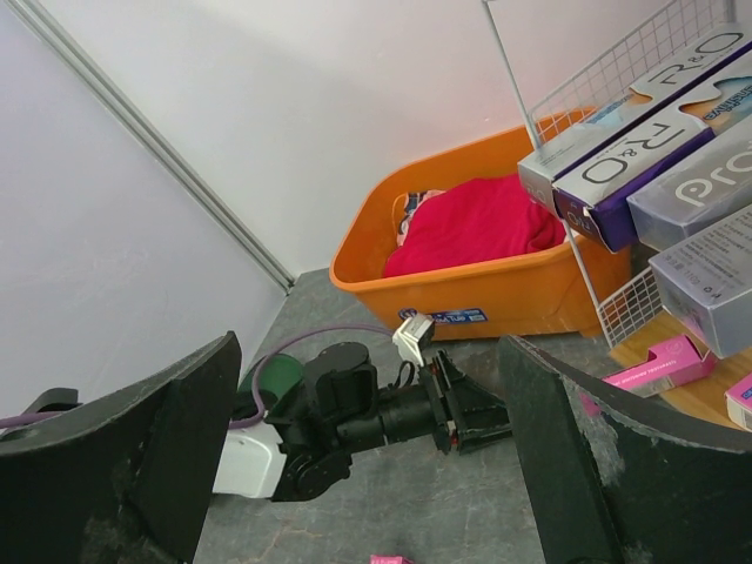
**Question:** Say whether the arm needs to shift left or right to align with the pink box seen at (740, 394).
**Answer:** Right, no doubt.

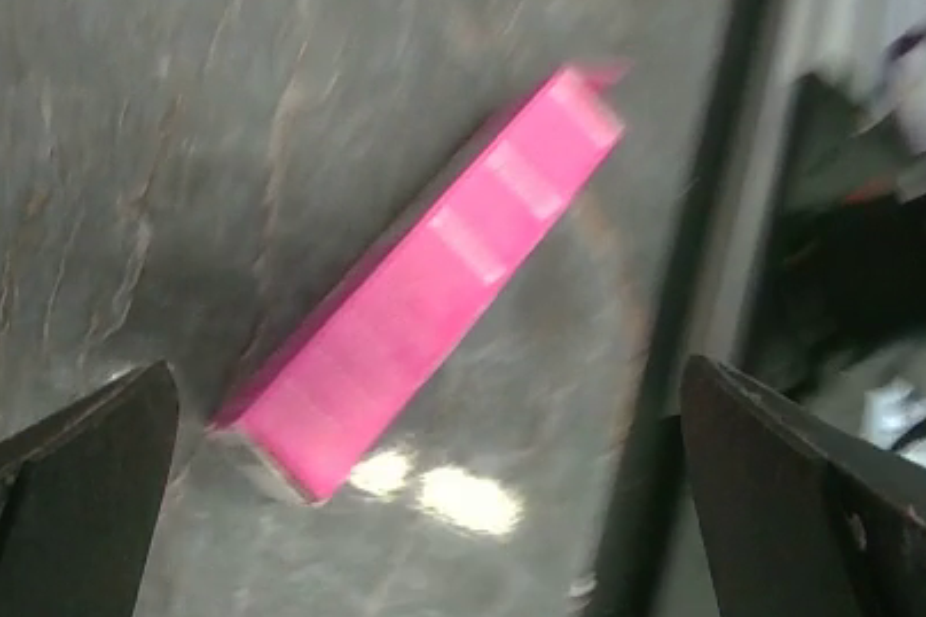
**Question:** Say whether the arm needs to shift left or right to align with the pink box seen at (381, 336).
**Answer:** Left, no doubt.

